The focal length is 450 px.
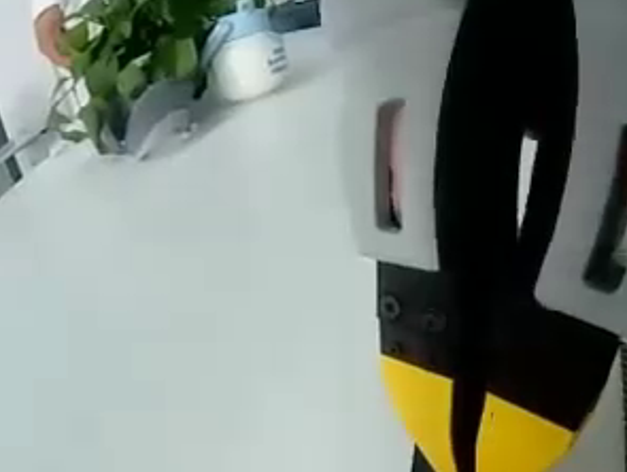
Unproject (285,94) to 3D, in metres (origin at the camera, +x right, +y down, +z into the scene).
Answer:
(-0.050, -0.202, 0.620)

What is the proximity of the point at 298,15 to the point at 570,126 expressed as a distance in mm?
1709

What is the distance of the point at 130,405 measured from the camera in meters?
0.201

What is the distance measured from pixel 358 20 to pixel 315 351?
0.143 meters

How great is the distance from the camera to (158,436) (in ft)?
0.587

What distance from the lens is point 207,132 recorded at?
558 millimetres

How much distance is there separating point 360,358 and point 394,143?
11.5cm

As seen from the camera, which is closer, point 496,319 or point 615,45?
point 615,45

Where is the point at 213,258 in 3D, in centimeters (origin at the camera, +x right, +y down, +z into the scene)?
(-6.5, 1.1, 28.6)

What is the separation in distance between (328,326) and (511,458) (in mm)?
126

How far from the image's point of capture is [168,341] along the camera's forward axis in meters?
0.231

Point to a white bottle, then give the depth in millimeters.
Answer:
(253,47), 607 millimeters

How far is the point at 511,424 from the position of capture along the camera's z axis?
8.2 cm

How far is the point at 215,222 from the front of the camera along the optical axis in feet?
1.081

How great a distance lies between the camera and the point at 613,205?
0.196 ft

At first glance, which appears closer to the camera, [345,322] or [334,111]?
[345,322]

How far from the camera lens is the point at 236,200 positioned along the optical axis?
1.145 ft

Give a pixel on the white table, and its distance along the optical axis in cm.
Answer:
(122, 388), 21.3 cm

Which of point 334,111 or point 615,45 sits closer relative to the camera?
point 615,45

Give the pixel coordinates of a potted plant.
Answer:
[143, 37]
